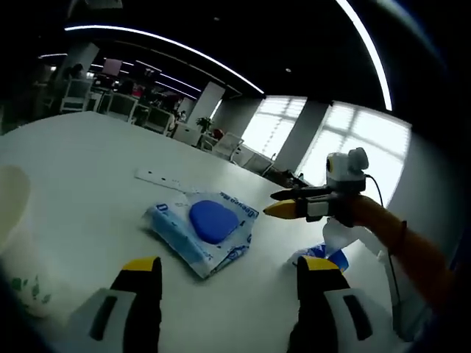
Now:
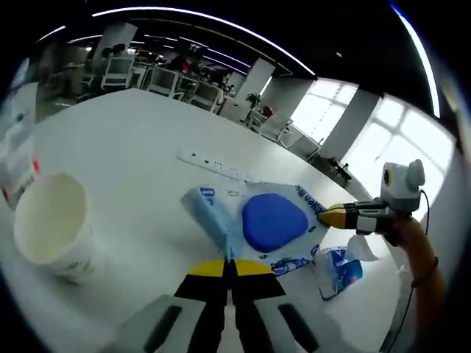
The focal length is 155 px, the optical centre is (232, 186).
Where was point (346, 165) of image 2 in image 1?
[301, 174]
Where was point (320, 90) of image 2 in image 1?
[269, 108]
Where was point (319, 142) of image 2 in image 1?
[271, 157]
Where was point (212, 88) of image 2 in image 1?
[164, 114]
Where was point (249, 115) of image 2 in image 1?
[200, 140]
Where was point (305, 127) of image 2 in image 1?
[256, 145]
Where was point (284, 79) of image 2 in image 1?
[233, 101]
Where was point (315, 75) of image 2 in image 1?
[264, 93]
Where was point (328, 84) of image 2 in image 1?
[277, 100]
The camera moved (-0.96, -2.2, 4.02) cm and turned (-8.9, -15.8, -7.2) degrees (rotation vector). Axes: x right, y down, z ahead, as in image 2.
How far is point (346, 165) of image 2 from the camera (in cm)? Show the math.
Match in image 1: (301, 174)
Lens distortion: too large to triangulate
Estimated depth ~ 187.3 cm
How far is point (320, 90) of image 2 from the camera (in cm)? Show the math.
Match in image 1: (269, 108)
Lens distortion: too large to triangulate
Estimated depth ~ 303.7 cm
